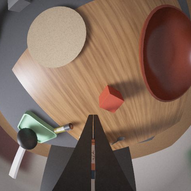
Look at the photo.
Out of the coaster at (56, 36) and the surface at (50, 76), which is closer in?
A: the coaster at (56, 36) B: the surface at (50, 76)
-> A
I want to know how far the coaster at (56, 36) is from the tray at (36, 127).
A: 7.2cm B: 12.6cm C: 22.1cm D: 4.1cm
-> C
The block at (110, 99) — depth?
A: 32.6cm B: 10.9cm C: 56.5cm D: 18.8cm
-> B
